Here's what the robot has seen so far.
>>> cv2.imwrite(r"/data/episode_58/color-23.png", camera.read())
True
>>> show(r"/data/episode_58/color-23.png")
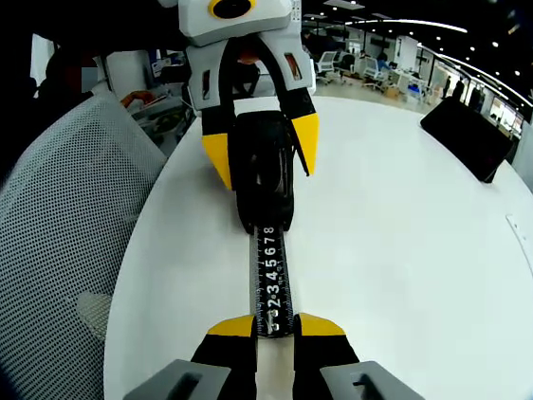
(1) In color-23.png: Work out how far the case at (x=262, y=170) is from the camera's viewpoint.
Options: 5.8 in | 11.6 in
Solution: 5.8 in
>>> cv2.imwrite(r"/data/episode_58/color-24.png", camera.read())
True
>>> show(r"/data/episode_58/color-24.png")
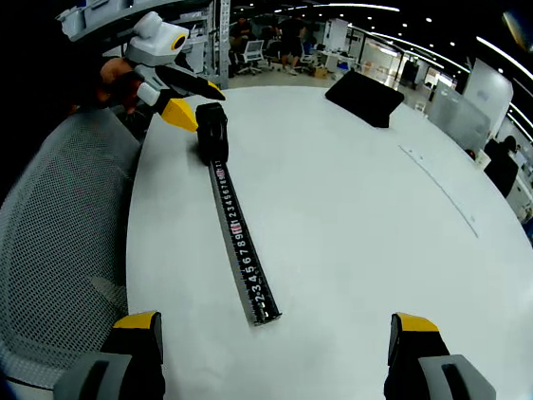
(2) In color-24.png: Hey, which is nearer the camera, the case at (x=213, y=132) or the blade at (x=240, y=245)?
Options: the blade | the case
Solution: the blade
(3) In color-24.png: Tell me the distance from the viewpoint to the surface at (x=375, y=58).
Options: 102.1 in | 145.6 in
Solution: 145.6 in
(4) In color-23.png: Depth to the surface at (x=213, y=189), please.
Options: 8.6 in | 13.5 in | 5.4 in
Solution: 8.6 in
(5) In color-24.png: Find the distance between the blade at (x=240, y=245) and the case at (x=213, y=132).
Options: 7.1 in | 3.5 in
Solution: 7.1 in
